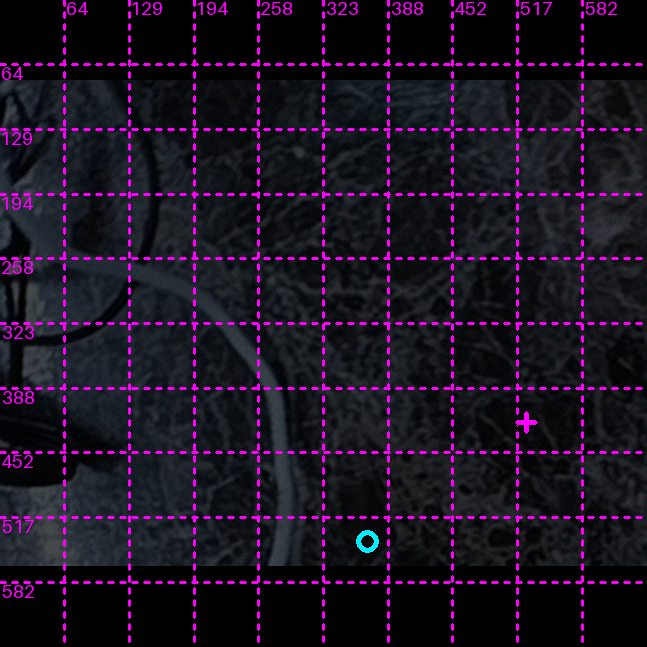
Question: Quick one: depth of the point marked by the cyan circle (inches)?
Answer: 6

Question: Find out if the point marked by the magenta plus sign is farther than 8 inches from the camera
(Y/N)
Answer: N

